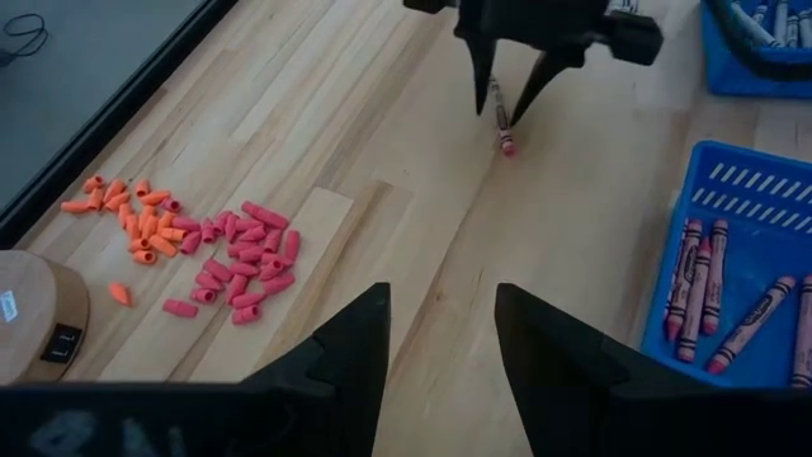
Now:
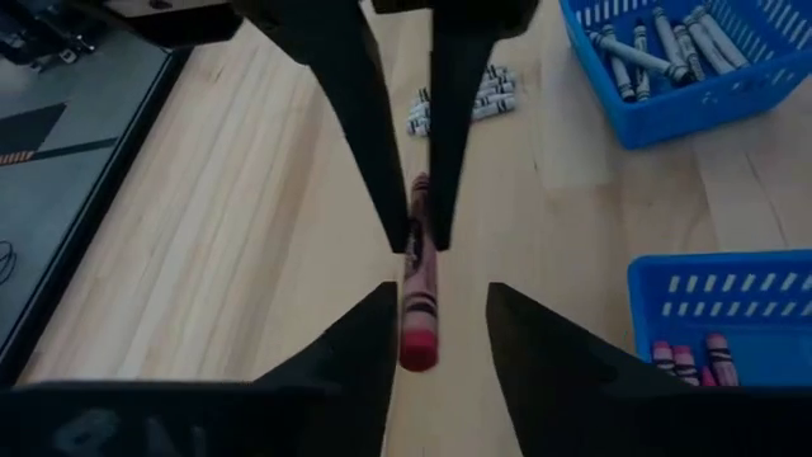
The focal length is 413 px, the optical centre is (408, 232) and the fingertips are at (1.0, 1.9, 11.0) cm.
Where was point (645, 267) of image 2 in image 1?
[707, 148]
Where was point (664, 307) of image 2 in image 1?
[697, 192]
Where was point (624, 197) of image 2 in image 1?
[692, 125]
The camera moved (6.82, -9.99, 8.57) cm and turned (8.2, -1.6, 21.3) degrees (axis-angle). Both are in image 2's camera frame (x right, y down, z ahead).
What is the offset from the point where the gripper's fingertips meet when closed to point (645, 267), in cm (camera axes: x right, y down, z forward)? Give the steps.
In image 1: (707, 148)
Lens distortion: small
With the camera's turn undone = (707, 148) rotated by (-8.2, 1.6, -21.3) degrees = (673, 104)
Disparity in y = 104 − 267 = -163 px
Pixels from centre = 104 − 232 = -128 px
Depth = (focal length × move down − pixels from centre × move ahead) / disparity = (413 × (-9.99) − (-128) × 8.57) / (-163) = (-4125.87 − (-1096.96)) / (-163) = -3028.91 / (-163) = 18.6 cm
Right of the camera = (x − centre x) × depth / focal length = (645 − 408) × 18.6 / 413 = 10.7 cm
Down from the camera = (y − centre y) × depth / focal length = (267 − 232) × 18.6 / 413 = 1.6 cm
Offset = (right, down, depth) − fingertips = (10.7, 1.6, 18.6) − (1.0, 1.9, 11.0) = (9.7, -0.3, 7.6) cm
Is that point where the fingertips would close? no
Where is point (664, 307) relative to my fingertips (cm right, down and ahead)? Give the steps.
In image 1: (697, 192)
Lens distortion: small
With the camera's turn undone = (697, 192) rotated by (-8.2, 1.6, -21.3) degrees = (684, 146)
Disparity in y = 146 − 307 = -161 px
Pixels from centre = 146 − 232 = -86 px
Depth = (focal length × move down − pixels from centre × move ahead) / disparity = (413 × (-9.99) − (-86) × 8.57) / (-161) = (-4125.87 − (-737.02)) / (-161) = -3388.85 / (-161) = 21.0 cm
Right of the camera = (x − centre x) × depth / focal length = (664 − 408) × 21.0 / 413 = 13.0 cm
Down from the camera = (y − centre y) × depth / focal length = (307 − 232) × 21.0 / 413 = 3.8 cm
Offset = (right, down, depth) − fingertips = (13.0, 3.8, 21.0) − (1.0, 1.9, 11.0) = (12.0, 1.9, 10.0) cm
Is that point where the fingertips would close? no
